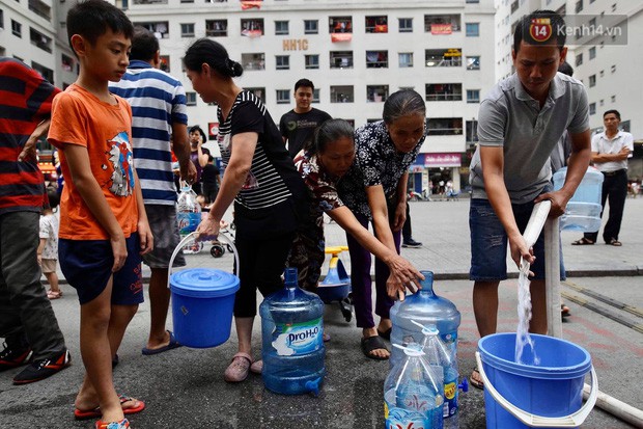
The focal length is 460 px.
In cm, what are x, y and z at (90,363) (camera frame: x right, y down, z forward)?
(-105, 68, 210)

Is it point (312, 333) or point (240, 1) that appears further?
point (240, 1)

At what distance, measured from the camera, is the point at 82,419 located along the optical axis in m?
2.26

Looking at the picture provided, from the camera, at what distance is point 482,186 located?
2811 millimetres

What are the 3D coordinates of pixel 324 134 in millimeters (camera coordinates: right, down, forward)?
(16, -485, 2793)

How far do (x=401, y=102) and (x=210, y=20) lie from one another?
131 feet

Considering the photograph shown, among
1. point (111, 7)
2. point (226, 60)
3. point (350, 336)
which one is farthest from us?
point (350, 336)

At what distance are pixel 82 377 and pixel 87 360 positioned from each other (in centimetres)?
86

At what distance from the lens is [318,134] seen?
2.86 meters

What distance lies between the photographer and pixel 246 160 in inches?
98.3

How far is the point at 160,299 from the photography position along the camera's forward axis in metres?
3.14

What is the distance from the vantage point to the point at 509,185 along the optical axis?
2758 mm

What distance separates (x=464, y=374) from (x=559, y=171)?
2012 millimetres

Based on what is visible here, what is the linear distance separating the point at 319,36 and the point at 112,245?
3836cm

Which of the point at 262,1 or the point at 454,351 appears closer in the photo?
the point at 454,351

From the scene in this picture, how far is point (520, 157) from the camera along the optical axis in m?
2.66

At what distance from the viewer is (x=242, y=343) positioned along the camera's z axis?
288cm

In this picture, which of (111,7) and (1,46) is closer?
(111,7)

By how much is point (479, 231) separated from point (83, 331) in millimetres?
2183

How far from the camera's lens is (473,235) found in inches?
110

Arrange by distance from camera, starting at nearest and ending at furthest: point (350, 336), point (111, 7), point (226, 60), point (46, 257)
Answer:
point (111, 7) < point (226, 60) < point (350, 336) < point (46, 257)

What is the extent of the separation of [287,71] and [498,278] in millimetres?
36774

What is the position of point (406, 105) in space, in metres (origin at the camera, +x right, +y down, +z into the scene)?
(0.50, -0.64, 2.70)
